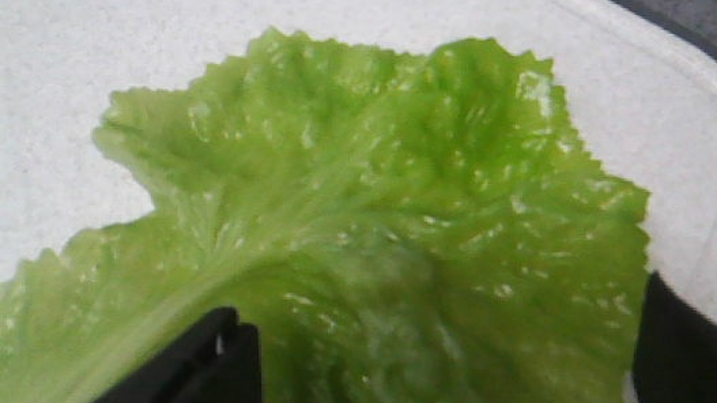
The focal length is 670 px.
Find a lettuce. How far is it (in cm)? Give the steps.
Position in the image: (427, 248)
Edge pixels: (76, 234), (642, 286)
Apparent span = √((642 - 76)² + (286 - 234)²) = 568 px
Physical span ≈ 12.7 cm
Distance from the camera = focal length × physical span / apparent span = 670 × 12.7 / 568 = 15.0 cm
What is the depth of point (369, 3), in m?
0.19
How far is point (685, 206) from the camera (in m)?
0.18
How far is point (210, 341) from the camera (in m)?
0.10
